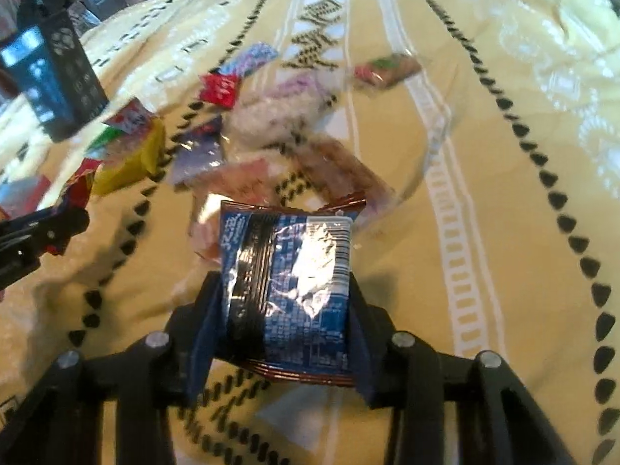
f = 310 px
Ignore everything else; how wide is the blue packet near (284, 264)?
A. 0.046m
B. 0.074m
A
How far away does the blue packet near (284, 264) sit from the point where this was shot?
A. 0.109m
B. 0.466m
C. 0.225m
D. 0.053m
A
